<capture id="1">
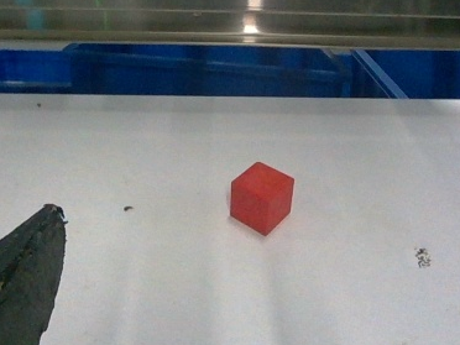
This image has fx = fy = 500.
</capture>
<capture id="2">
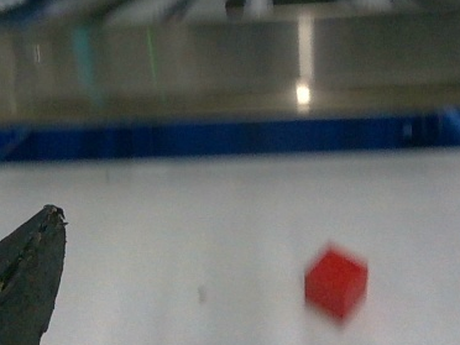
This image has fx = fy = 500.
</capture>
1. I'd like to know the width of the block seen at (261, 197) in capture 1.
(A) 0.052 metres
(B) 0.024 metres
A
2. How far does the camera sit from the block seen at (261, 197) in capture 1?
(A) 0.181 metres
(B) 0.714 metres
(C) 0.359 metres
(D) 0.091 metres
C
